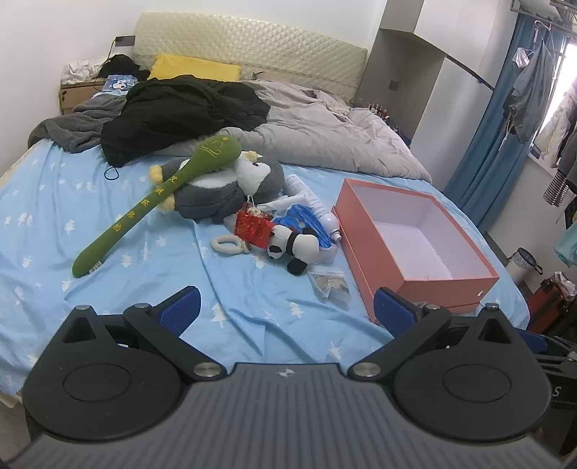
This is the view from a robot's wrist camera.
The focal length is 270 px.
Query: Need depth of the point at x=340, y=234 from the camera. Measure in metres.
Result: around 0.626 meters
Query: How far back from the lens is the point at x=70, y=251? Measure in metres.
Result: around 0.391 meters
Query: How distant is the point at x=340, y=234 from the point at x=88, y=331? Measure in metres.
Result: around 0.588 meters
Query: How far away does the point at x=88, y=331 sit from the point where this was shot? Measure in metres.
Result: around 0.072 meters
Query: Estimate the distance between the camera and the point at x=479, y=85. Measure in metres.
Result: around 1.657 meters
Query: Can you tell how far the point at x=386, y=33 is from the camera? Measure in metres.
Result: around 1.696 meters
